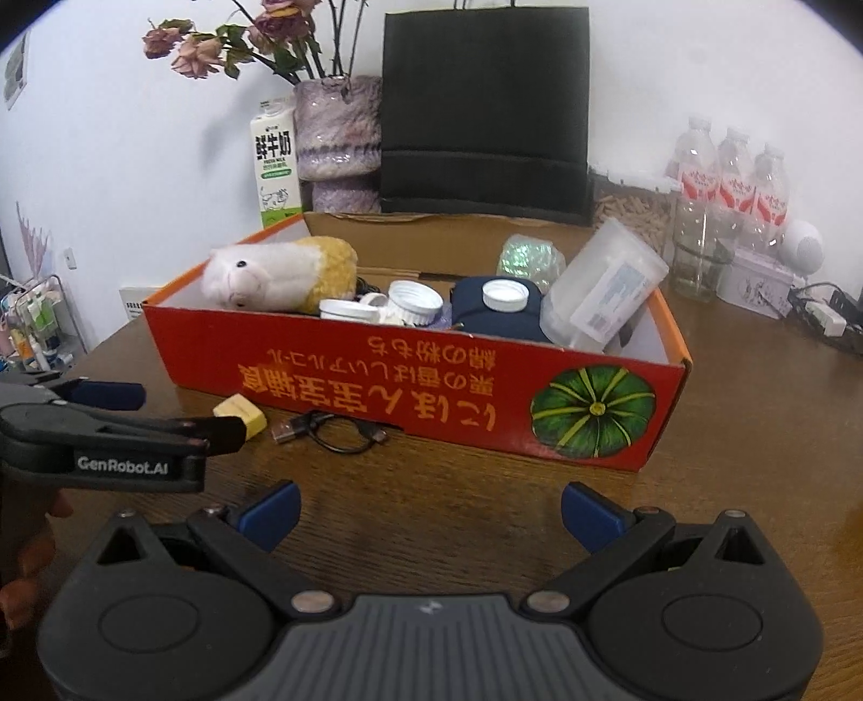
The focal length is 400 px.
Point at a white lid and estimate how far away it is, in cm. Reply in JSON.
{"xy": [501, 295], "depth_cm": 25.3}
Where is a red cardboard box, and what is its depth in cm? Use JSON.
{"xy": [540, 400], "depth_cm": 18.0}
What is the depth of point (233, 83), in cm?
51.6
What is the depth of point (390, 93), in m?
0.393
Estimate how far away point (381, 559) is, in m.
0.161
